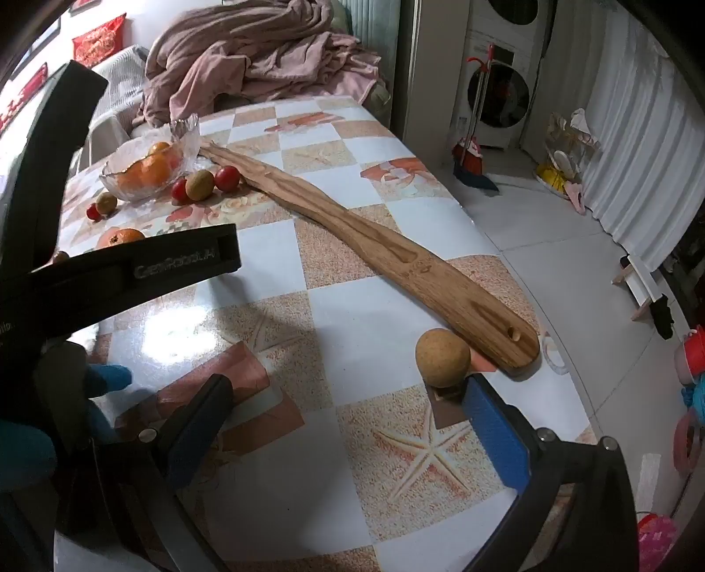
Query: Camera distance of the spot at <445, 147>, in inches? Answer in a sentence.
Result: The estimated depth of the spot at <445, 147> from the camera is 49.4 inches.
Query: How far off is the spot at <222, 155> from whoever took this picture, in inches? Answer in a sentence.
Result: Along the camera's viewing axis, the spot at <222, 155> is 9.0 inches out.
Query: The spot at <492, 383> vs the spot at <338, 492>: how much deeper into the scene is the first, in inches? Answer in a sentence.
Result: The additional distance from the camera to the spot at <492, 383>, beyond the spot at <338, 492>, is 0.9 inches.
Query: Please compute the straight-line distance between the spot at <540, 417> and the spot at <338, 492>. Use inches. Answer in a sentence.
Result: The spot at <540, 417> and the spot at <338, 492> are 3.9 inches apart.
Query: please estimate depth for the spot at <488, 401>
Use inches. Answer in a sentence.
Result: The range from the camera to the spot at <488, 401> is 3.3 inches.
